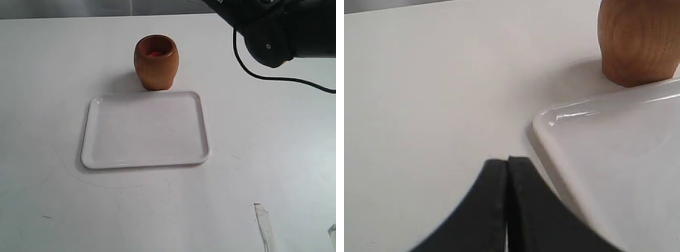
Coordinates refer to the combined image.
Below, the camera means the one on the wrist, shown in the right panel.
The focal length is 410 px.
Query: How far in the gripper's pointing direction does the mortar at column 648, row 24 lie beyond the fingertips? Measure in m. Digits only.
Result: 0.258
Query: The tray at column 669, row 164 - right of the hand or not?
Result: Yes.
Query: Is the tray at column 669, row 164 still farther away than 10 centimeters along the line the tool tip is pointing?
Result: Yes.
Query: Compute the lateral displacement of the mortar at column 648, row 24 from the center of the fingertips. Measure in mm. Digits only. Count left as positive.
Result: -127
